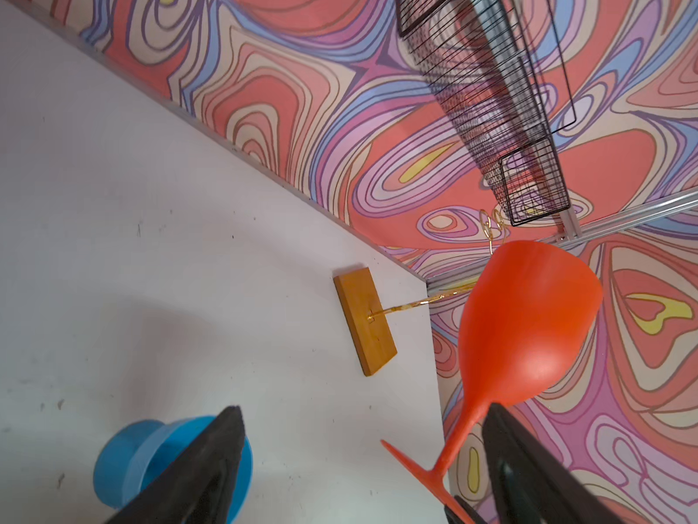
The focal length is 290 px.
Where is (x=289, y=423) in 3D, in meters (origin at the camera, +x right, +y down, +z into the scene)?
(-0.095, 0.241, 0.476)

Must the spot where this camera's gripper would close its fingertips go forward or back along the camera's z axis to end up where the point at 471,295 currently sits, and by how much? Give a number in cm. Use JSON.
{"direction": "forward", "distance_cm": 12.6}

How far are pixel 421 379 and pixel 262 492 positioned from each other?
496 mm

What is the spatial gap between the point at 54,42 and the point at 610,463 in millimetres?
1171

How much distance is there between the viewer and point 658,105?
510mm

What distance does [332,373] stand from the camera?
0.575m

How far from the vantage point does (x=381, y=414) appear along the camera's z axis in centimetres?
64.3

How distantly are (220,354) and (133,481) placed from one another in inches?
8.76

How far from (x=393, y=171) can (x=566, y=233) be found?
0.514 meters

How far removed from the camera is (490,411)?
89mm

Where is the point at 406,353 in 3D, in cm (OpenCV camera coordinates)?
(15.7, 23.0, 78.6)

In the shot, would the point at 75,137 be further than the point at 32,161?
Yes

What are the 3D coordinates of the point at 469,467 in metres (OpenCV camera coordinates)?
(0.325, 0.515, 0.781)

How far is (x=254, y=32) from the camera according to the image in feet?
1.428

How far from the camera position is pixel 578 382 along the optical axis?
0.683 m

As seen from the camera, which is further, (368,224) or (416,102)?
(368,224)

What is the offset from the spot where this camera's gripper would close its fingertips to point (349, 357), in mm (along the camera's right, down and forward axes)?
(-1, 139, 529)

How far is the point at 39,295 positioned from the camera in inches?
12.44

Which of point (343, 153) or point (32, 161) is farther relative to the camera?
point (343, 153)

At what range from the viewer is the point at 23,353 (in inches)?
11.69

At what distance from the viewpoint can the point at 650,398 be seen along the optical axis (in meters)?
0.593

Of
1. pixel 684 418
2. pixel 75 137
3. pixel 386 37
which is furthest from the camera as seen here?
pixel 684 418

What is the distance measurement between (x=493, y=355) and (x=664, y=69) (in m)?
0.621

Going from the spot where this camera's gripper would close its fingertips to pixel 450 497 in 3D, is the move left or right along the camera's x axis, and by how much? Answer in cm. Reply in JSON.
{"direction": "right", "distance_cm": 5.7}

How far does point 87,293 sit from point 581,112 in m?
0.811

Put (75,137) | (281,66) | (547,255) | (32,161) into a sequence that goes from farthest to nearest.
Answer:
(281,66)
(75,137)
(32,161)
(547,255)

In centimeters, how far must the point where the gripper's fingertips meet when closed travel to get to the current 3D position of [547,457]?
5.2
